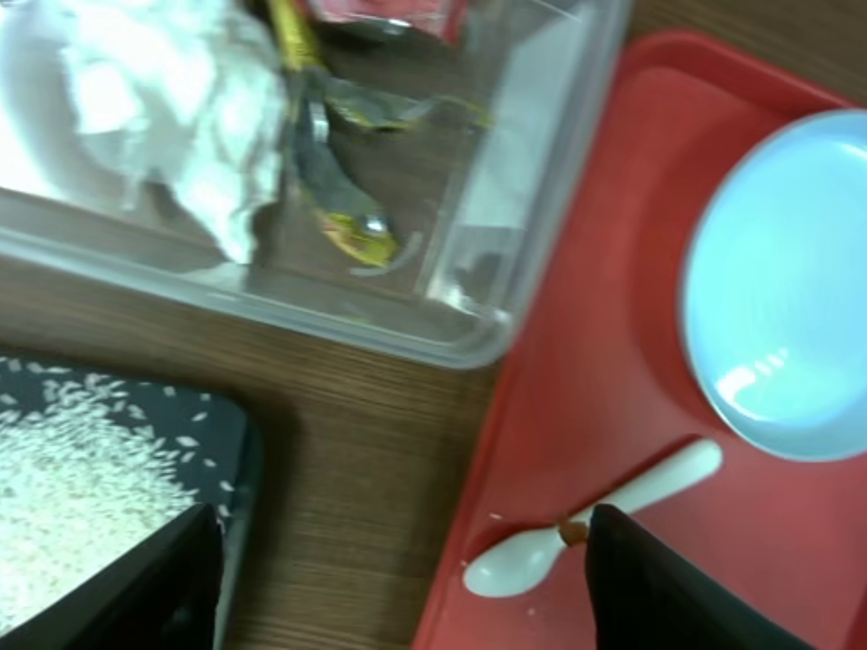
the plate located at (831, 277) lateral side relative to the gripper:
right
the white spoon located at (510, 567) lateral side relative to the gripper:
right
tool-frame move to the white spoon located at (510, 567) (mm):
55 right, 181 down, 153 forward
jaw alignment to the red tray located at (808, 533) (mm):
242 right, 195 down
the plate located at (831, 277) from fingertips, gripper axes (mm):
238 right, 46 down, 235 forward
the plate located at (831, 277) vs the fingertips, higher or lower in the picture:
higher
